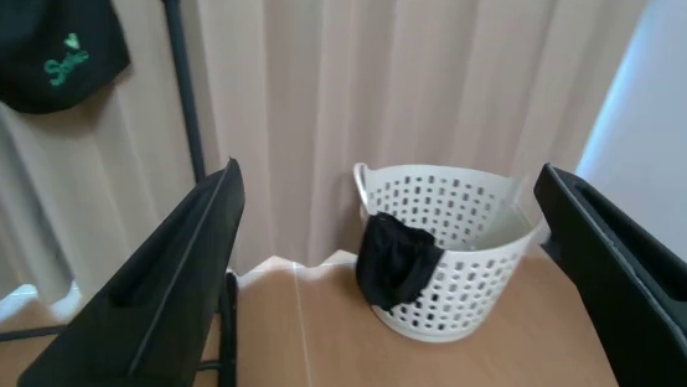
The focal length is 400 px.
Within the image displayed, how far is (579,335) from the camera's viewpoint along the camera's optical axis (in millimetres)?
1041

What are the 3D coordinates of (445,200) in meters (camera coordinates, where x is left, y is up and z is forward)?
(-0.298, -0.021, 1.154)

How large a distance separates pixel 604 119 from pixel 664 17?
26.9 cm

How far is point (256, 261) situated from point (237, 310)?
16.2cm

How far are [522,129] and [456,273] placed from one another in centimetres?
48.0

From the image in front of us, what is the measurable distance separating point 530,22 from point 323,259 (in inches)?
32.39

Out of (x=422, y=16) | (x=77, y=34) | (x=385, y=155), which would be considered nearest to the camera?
(x=77, y=34)

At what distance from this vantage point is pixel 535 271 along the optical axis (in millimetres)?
1255

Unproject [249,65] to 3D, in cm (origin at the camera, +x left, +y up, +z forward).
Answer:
(20.3, 28.0, 88.7)

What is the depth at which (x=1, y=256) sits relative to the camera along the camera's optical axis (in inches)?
39.45

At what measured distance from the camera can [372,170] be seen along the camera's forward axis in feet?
3.307

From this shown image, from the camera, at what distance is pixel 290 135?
0.978 m

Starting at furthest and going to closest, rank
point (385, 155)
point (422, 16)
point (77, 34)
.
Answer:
point (385, 155) > point (422, 16) > point (77, 34)

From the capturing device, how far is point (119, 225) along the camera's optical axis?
104.6 cm

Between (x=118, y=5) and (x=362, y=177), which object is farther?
(x=362, y=177)

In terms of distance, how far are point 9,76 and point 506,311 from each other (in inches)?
46.85

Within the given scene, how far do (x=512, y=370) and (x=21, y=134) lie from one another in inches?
46.73

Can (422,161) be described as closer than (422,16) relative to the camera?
No

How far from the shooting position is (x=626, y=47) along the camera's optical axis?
960 mm

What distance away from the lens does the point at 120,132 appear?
86.9 centimetres

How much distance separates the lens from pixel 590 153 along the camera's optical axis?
1.118 meters

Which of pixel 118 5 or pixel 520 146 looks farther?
pixel 520 146

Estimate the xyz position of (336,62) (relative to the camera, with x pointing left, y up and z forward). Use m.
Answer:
(0.014, 0.287, 0.887)
